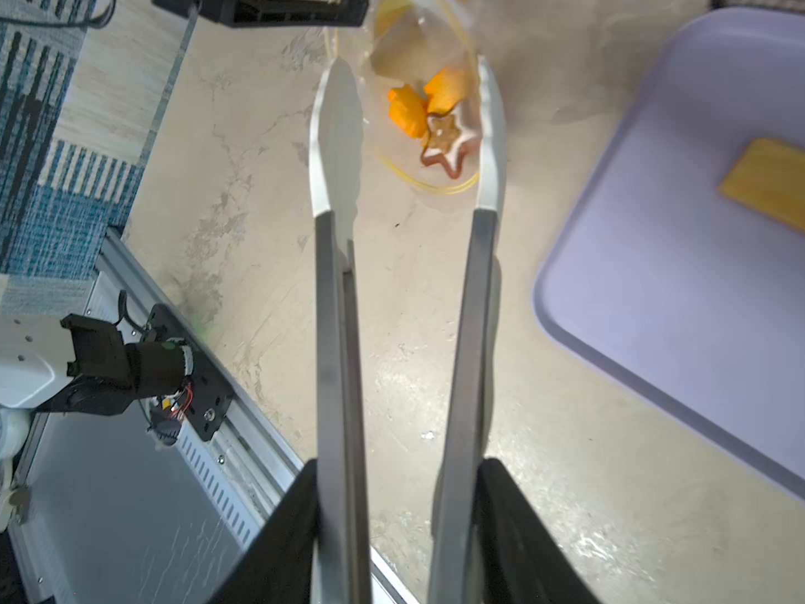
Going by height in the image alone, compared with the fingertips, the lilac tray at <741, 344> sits higher.
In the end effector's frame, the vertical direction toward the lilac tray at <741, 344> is down.
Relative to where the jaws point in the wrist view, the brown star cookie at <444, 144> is 38 millimetres up.
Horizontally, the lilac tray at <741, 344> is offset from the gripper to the right.
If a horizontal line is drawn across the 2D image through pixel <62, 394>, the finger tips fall below it.
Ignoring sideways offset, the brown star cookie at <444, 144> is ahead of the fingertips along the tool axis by 255 millimetres.
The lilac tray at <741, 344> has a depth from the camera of 223 millimetres.
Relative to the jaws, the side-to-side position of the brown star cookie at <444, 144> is 30 millimetres to the right.
